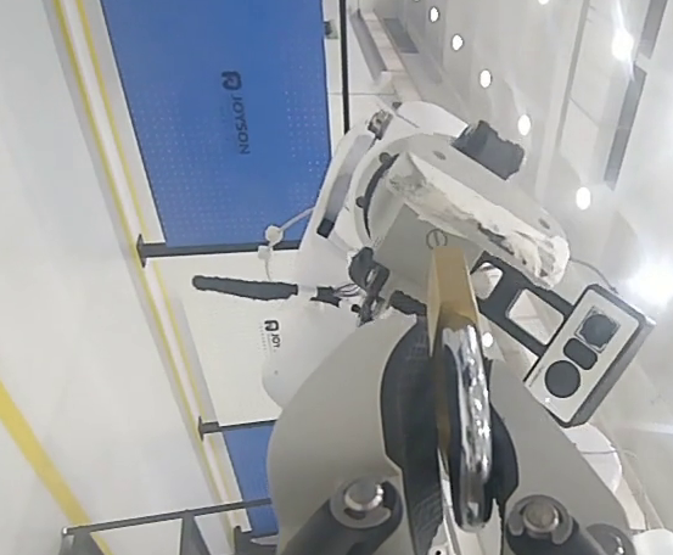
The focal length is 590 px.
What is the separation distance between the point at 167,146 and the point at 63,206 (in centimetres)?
75.5

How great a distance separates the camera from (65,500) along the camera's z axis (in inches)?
84.26

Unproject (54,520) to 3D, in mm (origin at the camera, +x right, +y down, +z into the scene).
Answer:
(-928, 796, 2029)

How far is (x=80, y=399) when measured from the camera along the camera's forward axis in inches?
96.64

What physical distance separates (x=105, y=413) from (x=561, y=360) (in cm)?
273.1

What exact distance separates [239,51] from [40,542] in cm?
219.0

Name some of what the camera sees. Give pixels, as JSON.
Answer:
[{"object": "shackle", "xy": [469, 433]}]

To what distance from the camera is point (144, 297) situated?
3623 millimetres

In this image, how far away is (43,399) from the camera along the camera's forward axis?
7.017 ft

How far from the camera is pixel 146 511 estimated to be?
117.96 inches

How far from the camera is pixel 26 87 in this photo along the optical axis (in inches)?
98.05

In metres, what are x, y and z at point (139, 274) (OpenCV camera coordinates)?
(-1.074, 0.000, 3.602)

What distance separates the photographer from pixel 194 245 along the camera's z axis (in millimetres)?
3643

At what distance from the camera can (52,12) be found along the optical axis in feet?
9.274

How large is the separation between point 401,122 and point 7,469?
1852 mm
